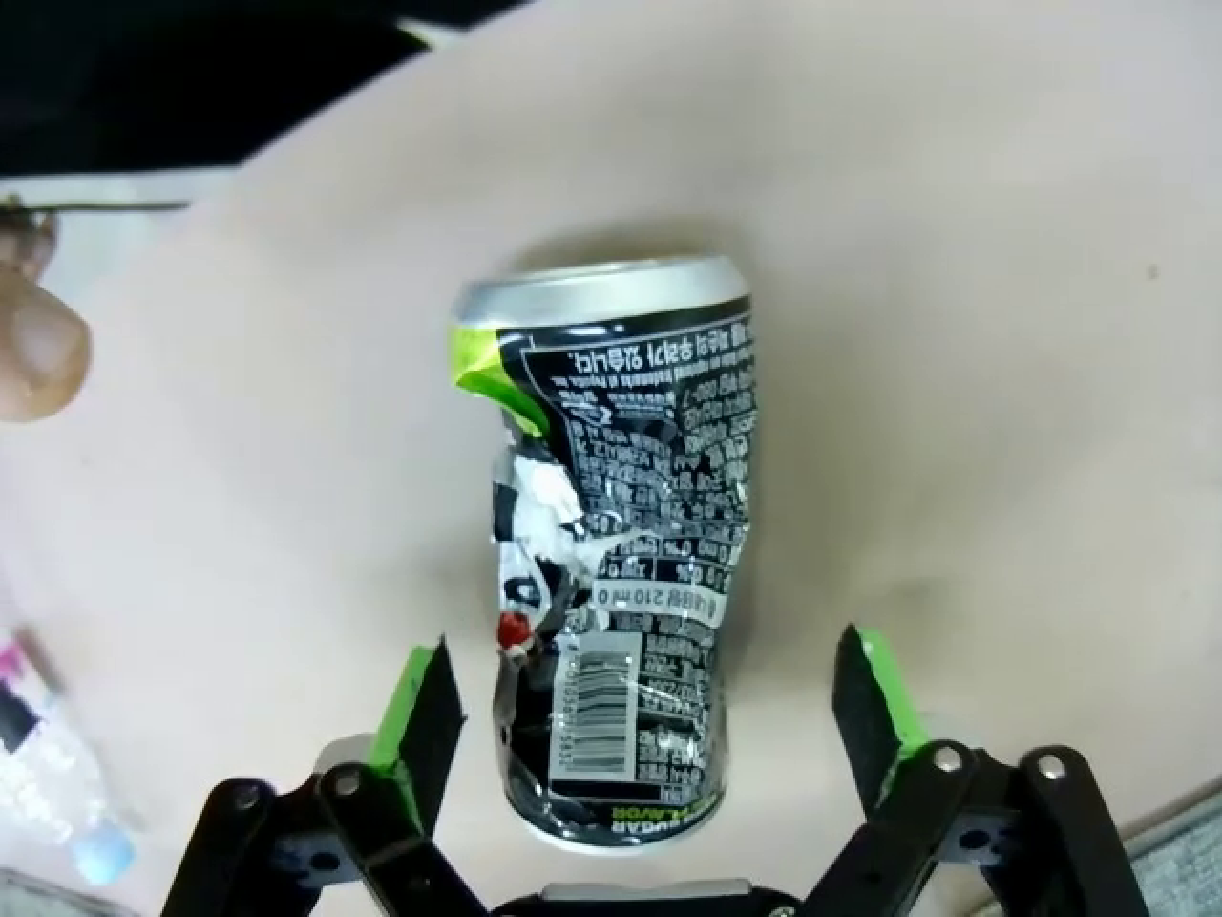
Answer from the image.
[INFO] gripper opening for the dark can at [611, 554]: 4.4 cm
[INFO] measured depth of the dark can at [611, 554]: 11.3 cm
